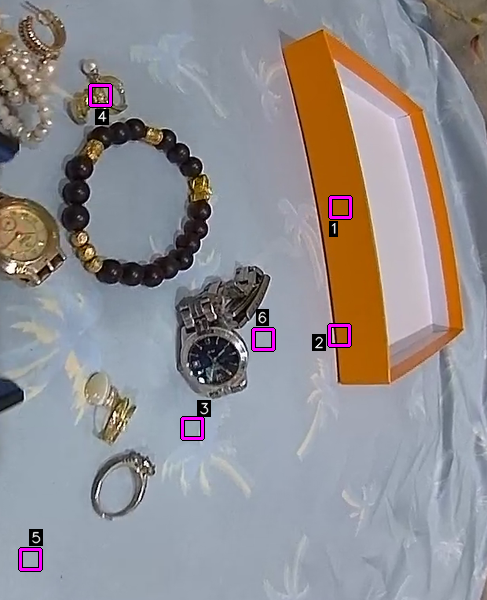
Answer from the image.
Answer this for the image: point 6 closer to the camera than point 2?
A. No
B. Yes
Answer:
B
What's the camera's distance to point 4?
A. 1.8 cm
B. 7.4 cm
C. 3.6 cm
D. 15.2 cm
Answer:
D
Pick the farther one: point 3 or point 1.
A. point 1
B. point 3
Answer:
A
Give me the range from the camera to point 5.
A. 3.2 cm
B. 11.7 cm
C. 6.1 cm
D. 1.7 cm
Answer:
B
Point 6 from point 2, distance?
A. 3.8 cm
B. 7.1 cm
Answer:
B
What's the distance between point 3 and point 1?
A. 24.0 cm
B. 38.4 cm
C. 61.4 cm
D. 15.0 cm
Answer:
D
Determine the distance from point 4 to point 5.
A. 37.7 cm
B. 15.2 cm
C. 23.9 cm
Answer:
B
